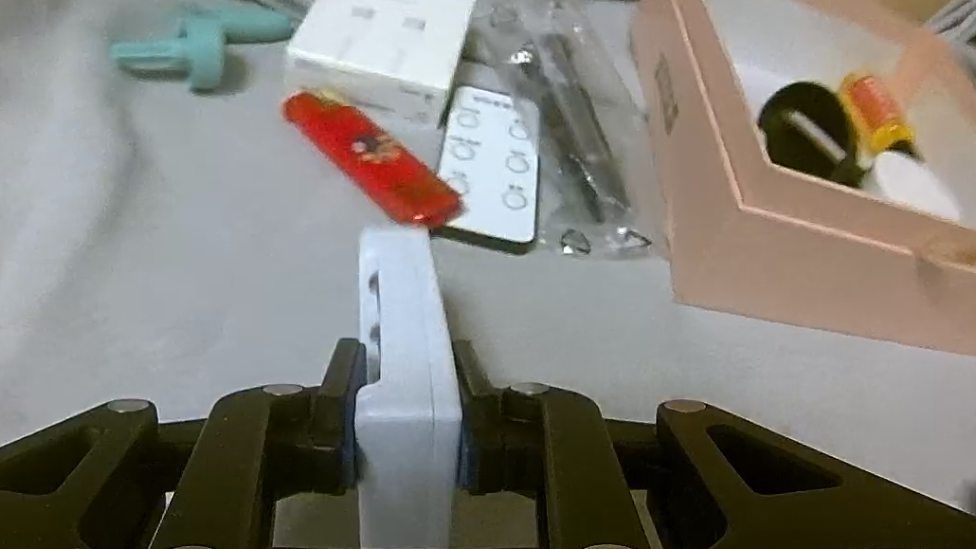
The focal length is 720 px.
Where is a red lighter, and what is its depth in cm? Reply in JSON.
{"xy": [369, 152], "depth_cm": 25.9}
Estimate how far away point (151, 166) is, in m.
0.247
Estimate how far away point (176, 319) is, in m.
0.201
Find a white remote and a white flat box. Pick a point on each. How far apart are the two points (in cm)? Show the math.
White remote: at (492, 162), depth ≈ 27.5 cm
White flat box: at (384, 39), depth ≈ 29.3 cm
Offset in the image plane ≈ 6.6 cm
Depth offset = 29.3 − 27.5 = 1.8 cm
Straight-line distance = √(offset in the image plane² + depth offset²) = √(6.6² + 1.8²) = 6.8 cm
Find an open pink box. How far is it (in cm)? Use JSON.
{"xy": [710, 167], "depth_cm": 24.2}
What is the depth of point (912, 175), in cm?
26.9
